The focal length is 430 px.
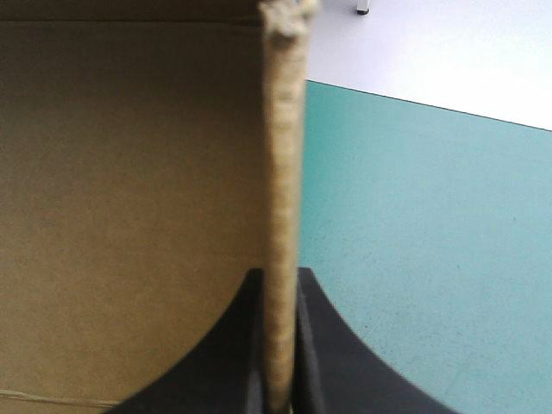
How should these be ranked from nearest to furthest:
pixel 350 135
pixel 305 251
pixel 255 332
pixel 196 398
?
pixel 196 398, pixel 255 332, pixel 305 251, pixel 350 135

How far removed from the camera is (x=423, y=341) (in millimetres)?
415

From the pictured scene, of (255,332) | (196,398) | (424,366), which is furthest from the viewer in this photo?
(424,366)

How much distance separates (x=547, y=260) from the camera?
1.466ft

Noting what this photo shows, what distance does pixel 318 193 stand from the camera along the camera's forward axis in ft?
1.694

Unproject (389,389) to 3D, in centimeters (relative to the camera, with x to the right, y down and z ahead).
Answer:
(1.8, 3.1, 6.6)

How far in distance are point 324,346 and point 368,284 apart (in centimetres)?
38.8

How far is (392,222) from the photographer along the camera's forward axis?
0.487m

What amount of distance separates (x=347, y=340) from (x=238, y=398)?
0.092 feet

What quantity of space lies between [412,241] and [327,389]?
43.1 cm

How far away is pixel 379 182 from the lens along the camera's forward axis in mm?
517

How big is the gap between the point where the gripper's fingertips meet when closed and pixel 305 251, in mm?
358

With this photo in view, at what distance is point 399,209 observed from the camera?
0.495m

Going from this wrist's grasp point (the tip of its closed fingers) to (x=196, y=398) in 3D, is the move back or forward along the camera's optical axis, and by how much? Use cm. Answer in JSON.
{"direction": "back", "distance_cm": 6.1}

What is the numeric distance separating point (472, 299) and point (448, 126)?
8.95 inches

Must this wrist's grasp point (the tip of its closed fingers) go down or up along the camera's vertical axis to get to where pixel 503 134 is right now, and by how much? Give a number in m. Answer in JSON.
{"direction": "up", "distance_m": 0.098}

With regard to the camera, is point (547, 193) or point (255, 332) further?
point (547, 193)

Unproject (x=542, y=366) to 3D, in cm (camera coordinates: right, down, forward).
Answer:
(24.5, 16.5, 39.4)

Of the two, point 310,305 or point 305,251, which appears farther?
point 305,251

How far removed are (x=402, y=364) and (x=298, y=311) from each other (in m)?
0.361

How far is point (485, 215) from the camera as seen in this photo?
1.579 feet

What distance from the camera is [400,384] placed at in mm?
68

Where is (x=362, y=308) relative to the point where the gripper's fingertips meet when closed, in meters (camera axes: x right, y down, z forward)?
(0.088, 0.092, 0.315)

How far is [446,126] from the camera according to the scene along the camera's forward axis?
0.553 meters

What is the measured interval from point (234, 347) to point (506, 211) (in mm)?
482

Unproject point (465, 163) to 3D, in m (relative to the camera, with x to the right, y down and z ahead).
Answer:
(0.231, -0.028, 0.520)

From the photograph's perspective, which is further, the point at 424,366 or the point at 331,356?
the point at 424,366
